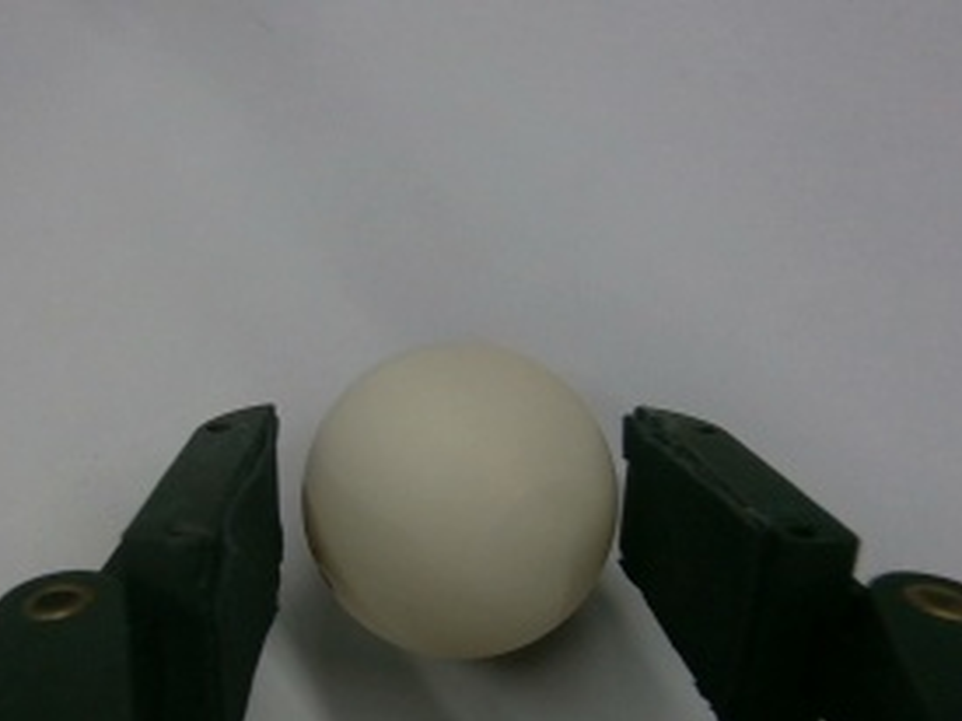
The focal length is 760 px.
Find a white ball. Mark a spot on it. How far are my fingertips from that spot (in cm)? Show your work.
Where the fingertips would meet: at (450, 463), depth ~ 11.2 cm
White ball: at (460, 484), depth ~ 8.0 cm
Forward = object depth - fingertip depth = 8.0 - 11.2 = -3.2 cm
Right of the fingertips ~ -0.2 cm
Down from the fingertips ~ 0.0 cm
Total distance = sqrt(forward**2 + right**2 + down**2) = sqrt((-3.2)**2 + (-0.2)**2 + 0.0**2) = 3.2 cm
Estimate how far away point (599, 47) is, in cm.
16.2
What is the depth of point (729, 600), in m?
0.072
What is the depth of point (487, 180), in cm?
14.7
